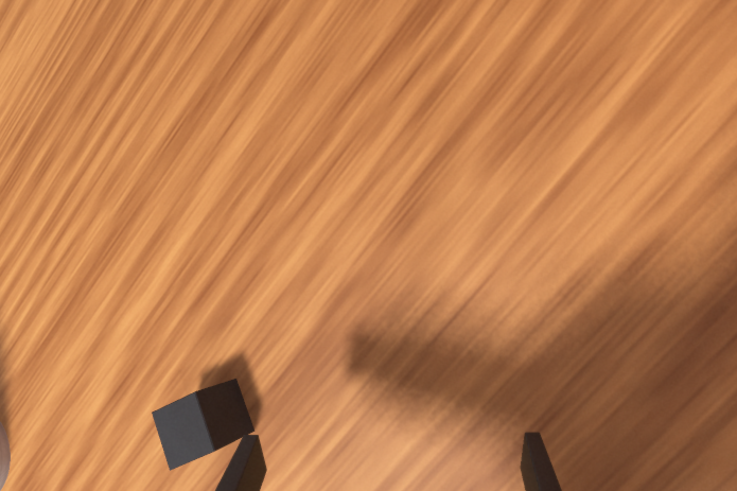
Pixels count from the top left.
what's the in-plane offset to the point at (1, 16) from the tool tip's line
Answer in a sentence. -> Go 22.3 cm to the left and 11.8 cm up.
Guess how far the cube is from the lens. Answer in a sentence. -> The cube sits about 16.8 cm away.
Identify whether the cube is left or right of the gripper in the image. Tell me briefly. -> Confirmed: left.
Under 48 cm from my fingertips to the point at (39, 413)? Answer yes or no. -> Yes
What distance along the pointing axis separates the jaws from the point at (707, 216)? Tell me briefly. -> 3.9 cm or so.
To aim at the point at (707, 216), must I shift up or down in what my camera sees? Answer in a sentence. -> Move up in the image.
